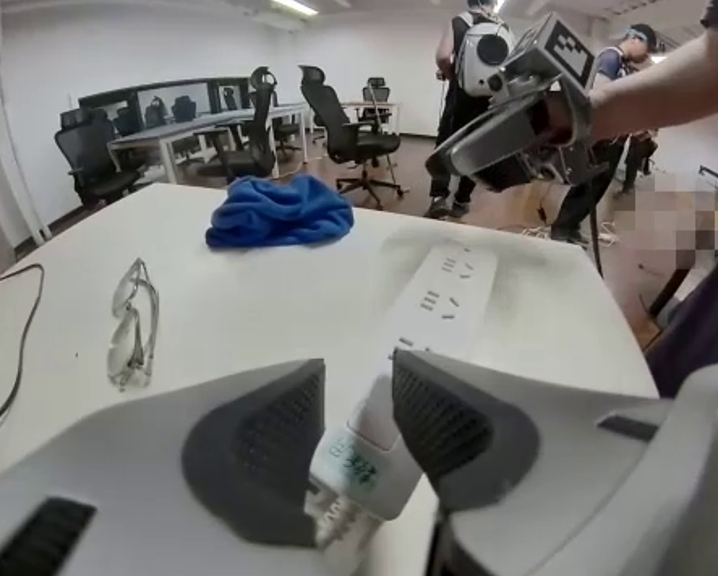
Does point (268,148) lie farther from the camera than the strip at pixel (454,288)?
yes
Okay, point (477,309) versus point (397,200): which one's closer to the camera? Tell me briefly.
Point (477,309), I think.
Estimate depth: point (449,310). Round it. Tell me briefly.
It's about 0.19m away.
